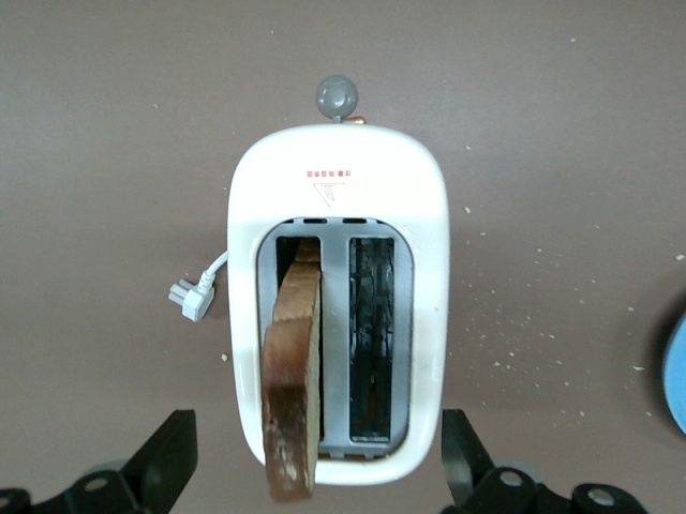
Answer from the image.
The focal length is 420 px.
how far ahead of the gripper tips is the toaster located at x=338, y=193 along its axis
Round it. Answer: Around 7 centimetres forward.
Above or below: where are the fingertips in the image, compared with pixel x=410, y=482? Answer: In the image, the fingertips are above pixel x=410, y=482.
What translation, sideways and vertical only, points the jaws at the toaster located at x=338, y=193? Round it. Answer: The move is 1 centimetre to the right and 9 centimetres up.
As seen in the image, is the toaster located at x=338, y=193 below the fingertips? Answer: No.
